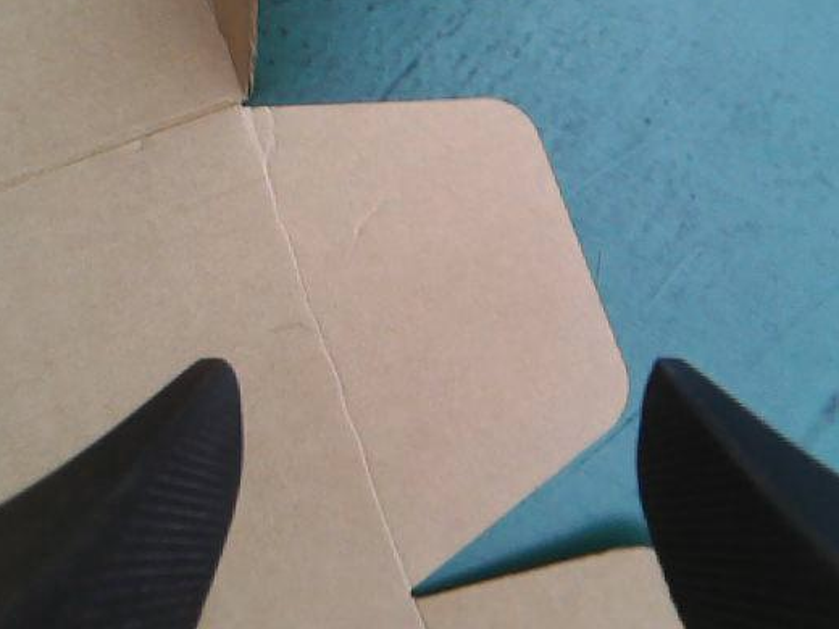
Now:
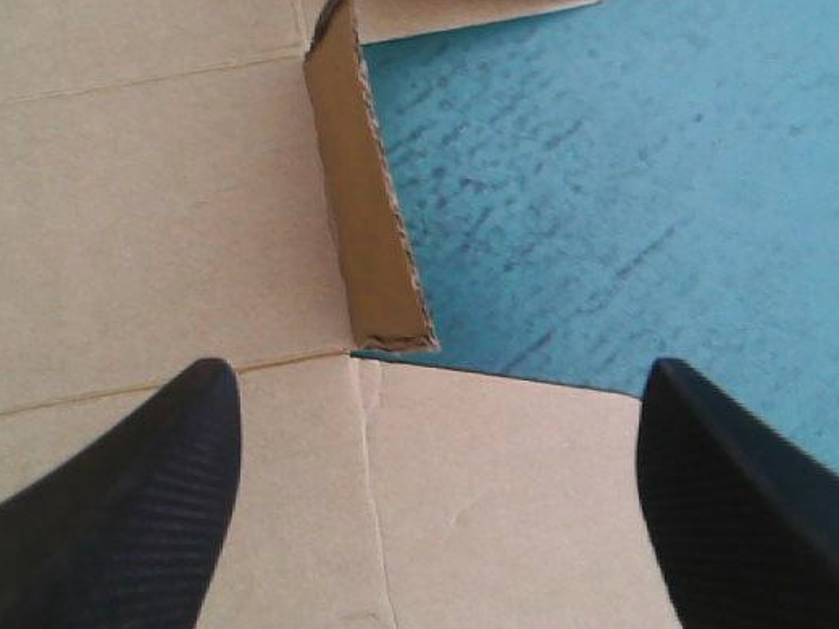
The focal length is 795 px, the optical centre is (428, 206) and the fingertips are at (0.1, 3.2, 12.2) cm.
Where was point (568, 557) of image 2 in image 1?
[461, 245]
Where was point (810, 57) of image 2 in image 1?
out of view
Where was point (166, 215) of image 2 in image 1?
[60, 10]
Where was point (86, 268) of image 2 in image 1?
out of view
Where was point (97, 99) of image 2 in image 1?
out of view
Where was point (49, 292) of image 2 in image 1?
out of view
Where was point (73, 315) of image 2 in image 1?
out of view
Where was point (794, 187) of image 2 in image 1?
out of view
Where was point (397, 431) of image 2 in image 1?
[295, 164]
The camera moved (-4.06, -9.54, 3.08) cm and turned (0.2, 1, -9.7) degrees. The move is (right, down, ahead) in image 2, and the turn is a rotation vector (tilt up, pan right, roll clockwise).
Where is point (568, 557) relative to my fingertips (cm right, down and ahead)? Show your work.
Same point in image 1: (461, 245)
Lens distortion: small
Corrected for the turn = (461, 245) rotated by (-0.2, -1, 9.7) degrees = (440, 252)
Parallax in y = 252 − 557 = -305 px
Pixels from centre = 252 − 206 = 46 px
Depth = (focal length × move down − pixels from centre × move ahead) ÷ parallax = (795 × (-9.54) − 46 × 3.08) ÷ (-305) = (-7584.3 − 141.68) ÷ (-305) = -7725.98 ÷ (-305) = 25.3 cm
Right of the camera = (x − centre x) × depth ÷ focal length = (568 − 428) × 25.3 ÷ 795 = 4.5 cm
Down from the camera = (y − centre y) × depth ÷ focal length = (557 − 206) × 25.3 ÷ 795 = 11.2 cm
From the fingertips = (right, down, depth) − fingertips = (4.5, 11.2, 25.3) − (0.1, 3.2, 12.2) = (4.4, 8.0, 13.1) cm
Between the fingers? no
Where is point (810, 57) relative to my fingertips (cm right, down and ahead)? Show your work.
Same point in image 1: out of view, so can't triangulate
Depth by eye ≈ 26.9 cm
Right of the camera = (x − centre x) × depth ÷ focal length = (810 − 428) × 26.9 ÷ 795 = 12.9 cm
Down from the camera = (y − centre y) × depth ÷ focal length = (57 − 206) × 26.9 ÷ 795 = -5.0 cm
From the fingertips = (right, down, depth) − fingertips = (12.9, -5.0, 26.9) − (0.1, 3.2, 12.2) = (12.8, -8.2, 14.7) cm
Between the fingers? no
